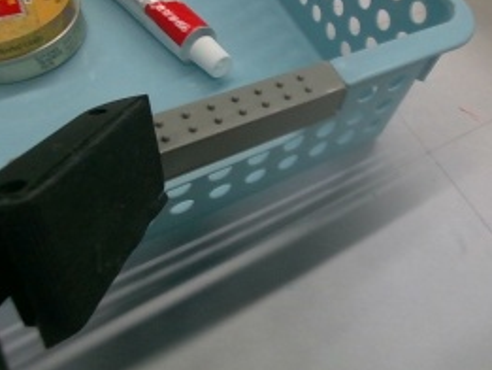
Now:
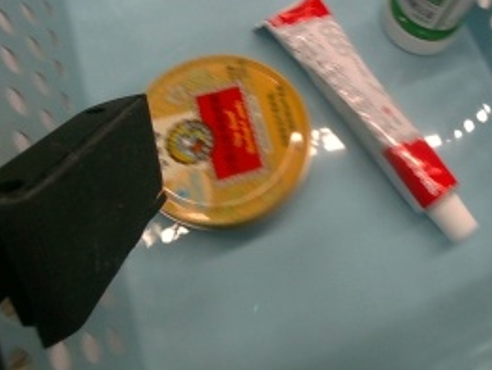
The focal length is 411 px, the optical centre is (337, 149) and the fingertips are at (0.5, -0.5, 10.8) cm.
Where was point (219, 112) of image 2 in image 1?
out of view
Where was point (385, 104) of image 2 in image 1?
out of view
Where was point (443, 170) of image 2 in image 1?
[196, 18]
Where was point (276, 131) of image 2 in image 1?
out of view
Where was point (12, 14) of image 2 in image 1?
out of view
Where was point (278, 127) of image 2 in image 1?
out of view
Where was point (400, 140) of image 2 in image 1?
out of view
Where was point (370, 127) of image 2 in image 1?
out of view
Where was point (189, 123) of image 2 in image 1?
out of view
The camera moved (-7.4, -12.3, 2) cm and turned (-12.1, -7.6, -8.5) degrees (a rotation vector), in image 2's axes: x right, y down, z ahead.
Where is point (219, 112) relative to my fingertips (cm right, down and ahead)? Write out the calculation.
Match in image 1: out of view, so can't triangulate
Depth ~ 16.1 cm
Right of the camera = (x - centre x) * depth / focal length = (219 - 337) * 16.1 / 411 = -4.6 cm
Down from the camera = (y - centre y) * depth / focal length = (112 - 149) * 16.1 / 411 = -1.4 cm
Offset = (right, down, depth) - fingertips = (-4.6, -1.4, 16.1) - (0.5, -0.5, 10.8) = (-5.1, -0.9, 5.3) cm
Between the fingers? no
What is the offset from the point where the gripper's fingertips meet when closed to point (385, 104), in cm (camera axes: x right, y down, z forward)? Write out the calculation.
Match in image 1: out of view, so can't triangulate
Depth ~ 17.6 cm
Right of the camera = (x - centre x) * depth / focal length = (385 - 337) * 17.6 / 411 = 2.1 cm
Down from the camera = (y - centre y) * depth / focal length = (104 - 149) * 17.6 / 411 = -1.9 cm
Offset = (right, down, depth) - fingertips = (2.1, -1.9, 17.6) - (0.5, -0.5, 10.8) = (1.6, -1.4, 6.8) cm
Between the fingers? no
